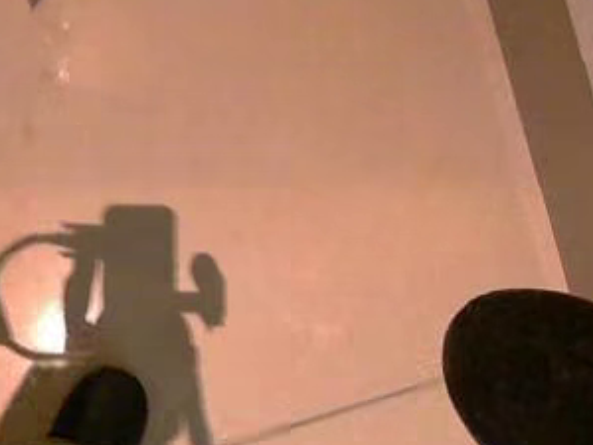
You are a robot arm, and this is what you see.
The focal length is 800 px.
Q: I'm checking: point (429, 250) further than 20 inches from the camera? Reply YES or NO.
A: YES.
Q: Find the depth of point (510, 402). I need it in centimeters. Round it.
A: Approximately 9 centimeters.
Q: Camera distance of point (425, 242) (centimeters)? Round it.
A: Approximately 68 centimeters.
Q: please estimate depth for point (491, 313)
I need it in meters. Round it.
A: Approximately 0.10 meters.
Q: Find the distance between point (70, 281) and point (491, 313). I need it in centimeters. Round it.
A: Approximately 55 centimeters.
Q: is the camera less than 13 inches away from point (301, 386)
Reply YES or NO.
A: NO.
